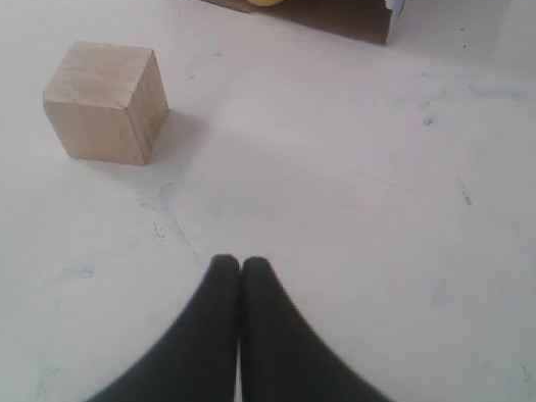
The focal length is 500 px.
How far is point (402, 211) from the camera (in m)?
0.34
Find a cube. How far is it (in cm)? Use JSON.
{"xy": [104, 101], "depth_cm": 33.0}
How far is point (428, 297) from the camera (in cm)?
30.1
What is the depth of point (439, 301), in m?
0.30
